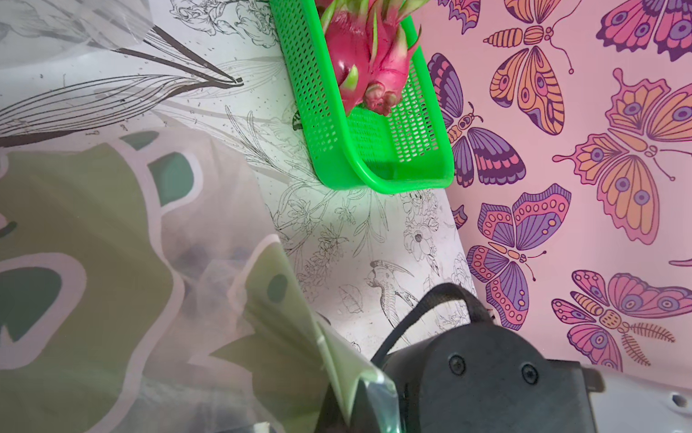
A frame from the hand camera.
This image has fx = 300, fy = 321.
Order the surface at (334, 252) and the surface at (551, 251) by distance to the camera: which is closest?
the surface at (334, 252)
In the actual world, the surface at (654, 346) is how far from the surface at (480, 191)?
around 0.382 m
How far back from the lens is the surface at (480, 191)?
around 0.673 m
What's the camera's distance to the surface at (375, 107)?
around 0.476 m
What's the distance to the surface at (654, 346) from the camera position?
around 0.507 m
how far the surface at (551, 251) from the surface at (599, 179)
around 0.147 m
